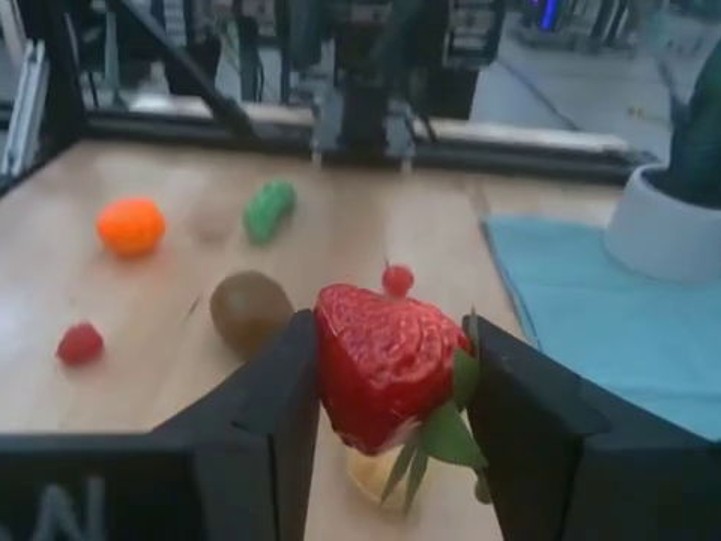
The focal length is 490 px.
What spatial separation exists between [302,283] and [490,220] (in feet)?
0.711

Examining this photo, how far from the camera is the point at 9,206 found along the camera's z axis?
0.446 m

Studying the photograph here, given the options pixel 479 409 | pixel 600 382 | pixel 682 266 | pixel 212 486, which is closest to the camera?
pixel 212 486

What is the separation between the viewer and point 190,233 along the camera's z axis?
17.26 inches

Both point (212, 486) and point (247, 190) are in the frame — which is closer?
point (212, 486)

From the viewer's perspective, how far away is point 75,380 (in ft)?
0.958

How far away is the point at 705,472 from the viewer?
0.133 ft

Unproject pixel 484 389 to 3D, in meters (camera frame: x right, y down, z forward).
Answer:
(0.022, 0.022, 0.089)

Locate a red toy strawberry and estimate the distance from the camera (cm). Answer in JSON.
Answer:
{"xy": [382, 365], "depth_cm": 8.8}

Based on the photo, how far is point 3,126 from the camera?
0.572 meters

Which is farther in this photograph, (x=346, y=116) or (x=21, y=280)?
(x=346, y=116)

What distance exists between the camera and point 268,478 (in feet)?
0.208

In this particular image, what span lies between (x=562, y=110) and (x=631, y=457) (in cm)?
367.7

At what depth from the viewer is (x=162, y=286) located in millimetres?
373

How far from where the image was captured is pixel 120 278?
37.7 centimetres

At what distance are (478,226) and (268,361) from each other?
43.9cm

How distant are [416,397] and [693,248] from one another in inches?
16.90

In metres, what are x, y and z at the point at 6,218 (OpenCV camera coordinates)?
(-0.322, -0.047, 0.429)
